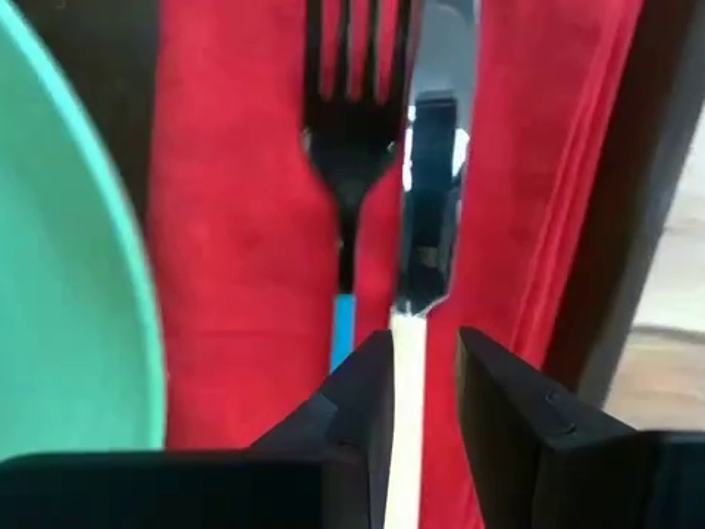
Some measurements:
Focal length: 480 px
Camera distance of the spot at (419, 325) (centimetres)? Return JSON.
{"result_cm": 14.1}
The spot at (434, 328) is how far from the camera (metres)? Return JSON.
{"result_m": 0.142}
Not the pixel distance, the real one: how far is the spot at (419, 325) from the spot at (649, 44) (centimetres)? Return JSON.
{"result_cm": 9.7}
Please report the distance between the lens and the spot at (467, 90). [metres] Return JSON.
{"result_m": 0.125}
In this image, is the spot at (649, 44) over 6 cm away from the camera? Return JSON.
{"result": true}
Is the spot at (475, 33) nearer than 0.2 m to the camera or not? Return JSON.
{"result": true}
